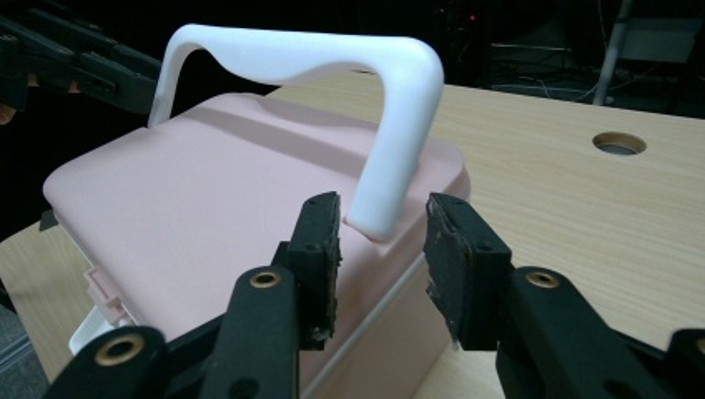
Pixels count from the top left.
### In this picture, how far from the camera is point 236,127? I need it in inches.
~8.8 in

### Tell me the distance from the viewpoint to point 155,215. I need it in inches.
~6.5 in

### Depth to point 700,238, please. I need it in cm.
~28.5 cm

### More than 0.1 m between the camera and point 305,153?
Yes

